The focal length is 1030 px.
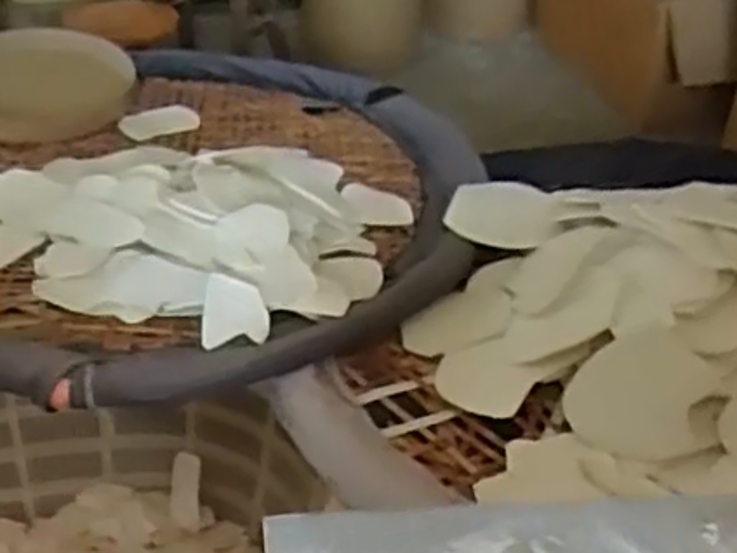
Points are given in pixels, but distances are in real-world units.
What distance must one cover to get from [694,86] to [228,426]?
4.419 ft

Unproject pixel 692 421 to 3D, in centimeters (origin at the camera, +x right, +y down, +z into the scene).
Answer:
(28.3, 13.0, 97.6)

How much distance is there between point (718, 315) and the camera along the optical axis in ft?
3.32

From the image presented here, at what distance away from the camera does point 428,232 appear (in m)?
1.25

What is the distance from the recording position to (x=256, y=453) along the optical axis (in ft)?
3.94

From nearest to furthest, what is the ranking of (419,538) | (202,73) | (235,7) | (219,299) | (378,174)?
(419,538), (219,299), (378,174), (202,73), (235,7)

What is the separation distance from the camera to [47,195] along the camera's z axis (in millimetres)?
1343

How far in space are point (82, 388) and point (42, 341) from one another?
5.94 inches

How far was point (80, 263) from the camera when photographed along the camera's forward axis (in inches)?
48.29

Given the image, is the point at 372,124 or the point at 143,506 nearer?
the point at 143,506

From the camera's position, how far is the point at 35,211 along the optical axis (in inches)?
52.09

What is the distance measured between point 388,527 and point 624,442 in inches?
19.83

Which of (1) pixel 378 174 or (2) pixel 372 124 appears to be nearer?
(1) pixel 378 174

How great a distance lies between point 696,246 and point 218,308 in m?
0.48

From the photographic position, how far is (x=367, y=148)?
1.47 meters

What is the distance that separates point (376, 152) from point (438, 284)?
1.051 feet

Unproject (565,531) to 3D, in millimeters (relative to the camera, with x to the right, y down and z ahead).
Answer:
(97, 128, 538)

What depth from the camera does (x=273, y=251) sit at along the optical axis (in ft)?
3.76

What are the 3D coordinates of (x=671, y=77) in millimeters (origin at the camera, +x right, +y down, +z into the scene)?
(582, -390, 2148)

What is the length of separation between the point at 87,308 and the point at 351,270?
31.0cm

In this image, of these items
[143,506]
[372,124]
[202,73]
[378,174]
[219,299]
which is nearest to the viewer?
[219,299]

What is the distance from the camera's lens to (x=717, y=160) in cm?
147.5

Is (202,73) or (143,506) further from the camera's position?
(202,73)
